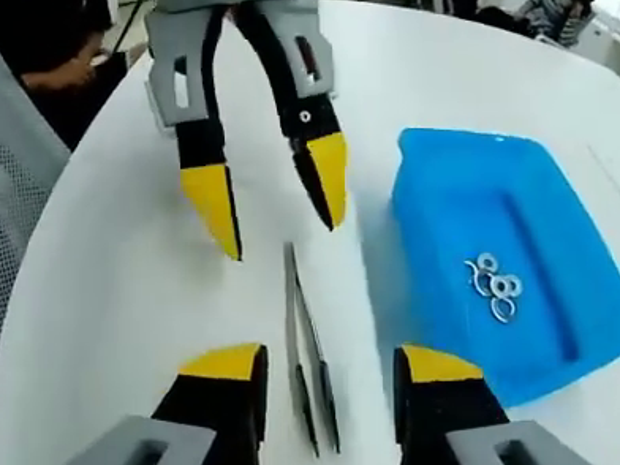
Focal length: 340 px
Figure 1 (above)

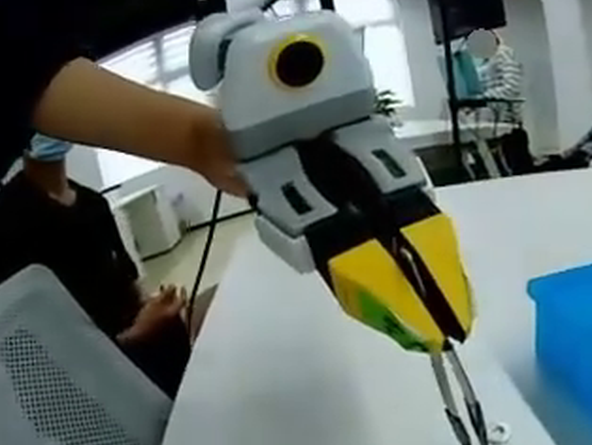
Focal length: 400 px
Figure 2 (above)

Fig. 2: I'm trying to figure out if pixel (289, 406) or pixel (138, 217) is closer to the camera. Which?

Pixel (289, 406).

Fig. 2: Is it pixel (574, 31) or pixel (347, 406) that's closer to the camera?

Pixel (347, 406).

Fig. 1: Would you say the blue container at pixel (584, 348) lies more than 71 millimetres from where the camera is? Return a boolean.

True

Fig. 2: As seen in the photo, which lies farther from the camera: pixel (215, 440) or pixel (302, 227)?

Pixel (215, 440).

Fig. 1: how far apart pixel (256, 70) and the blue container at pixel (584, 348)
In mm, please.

387 millimetres.

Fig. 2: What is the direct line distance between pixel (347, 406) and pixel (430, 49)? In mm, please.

4595 millimetres.

